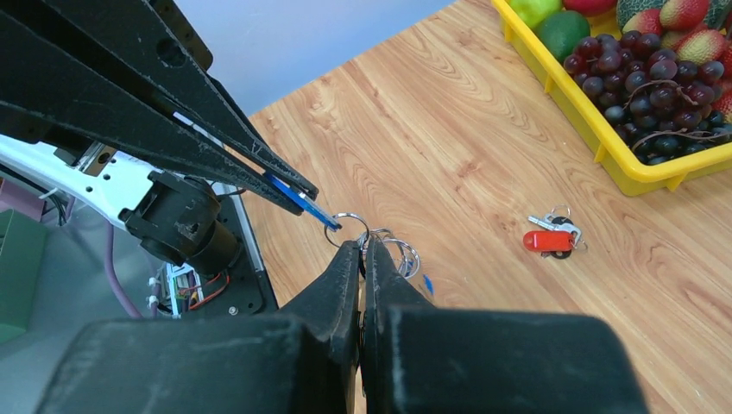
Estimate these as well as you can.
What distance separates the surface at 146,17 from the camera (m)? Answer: Roughly 0.109 metres.
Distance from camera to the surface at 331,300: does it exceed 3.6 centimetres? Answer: Yes
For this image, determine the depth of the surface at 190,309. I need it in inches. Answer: It's 18.2 inches away.
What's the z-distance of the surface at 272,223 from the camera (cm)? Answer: It's roughly 50.6 centimetres from the lens.
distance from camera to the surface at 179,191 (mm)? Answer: Roughly 376 millimetres.
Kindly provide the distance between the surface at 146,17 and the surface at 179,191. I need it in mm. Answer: My estimate is 297 millimetres.
